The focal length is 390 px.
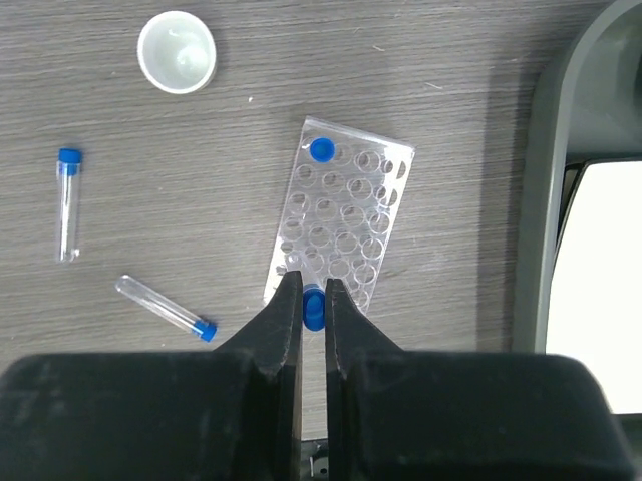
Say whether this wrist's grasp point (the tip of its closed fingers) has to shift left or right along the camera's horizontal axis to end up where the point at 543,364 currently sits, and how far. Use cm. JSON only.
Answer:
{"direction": "right", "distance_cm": 2.2}

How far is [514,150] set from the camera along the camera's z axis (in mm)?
295

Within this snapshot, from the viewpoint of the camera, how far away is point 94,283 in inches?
11.78

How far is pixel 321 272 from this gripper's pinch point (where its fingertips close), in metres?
0.160

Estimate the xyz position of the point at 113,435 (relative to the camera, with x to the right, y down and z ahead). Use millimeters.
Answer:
(-16, 15, 30)

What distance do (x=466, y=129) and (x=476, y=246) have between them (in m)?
0.091

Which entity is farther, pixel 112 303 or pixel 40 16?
pixel 112 303

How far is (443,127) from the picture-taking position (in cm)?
28.7

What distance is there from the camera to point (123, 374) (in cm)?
3.3

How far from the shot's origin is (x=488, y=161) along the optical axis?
0.296 meters

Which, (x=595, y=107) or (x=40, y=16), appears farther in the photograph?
(x=595, y=107)

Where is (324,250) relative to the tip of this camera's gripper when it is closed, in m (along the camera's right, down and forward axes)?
(0.004, -0.010, 0.155)

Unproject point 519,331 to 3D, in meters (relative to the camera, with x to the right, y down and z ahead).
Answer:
(0.153, 0.071, 0.304)

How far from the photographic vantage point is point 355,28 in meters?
0.267

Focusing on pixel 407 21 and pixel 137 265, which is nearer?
pixel 407 21

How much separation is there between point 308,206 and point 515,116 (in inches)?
6.57

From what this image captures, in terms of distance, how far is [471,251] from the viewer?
313 millimetres

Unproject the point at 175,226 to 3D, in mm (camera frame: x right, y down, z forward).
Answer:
(-110, -10, 293)

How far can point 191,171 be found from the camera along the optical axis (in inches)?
11.16

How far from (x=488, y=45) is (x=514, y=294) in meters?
0.194

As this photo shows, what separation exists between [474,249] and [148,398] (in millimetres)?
312

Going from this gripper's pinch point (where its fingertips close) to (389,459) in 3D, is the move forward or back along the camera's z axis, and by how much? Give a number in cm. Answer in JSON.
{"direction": "back", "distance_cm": 11.5}

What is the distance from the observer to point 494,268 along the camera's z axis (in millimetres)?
318

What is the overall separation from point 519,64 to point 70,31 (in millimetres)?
308

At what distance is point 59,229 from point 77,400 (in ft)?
1.018
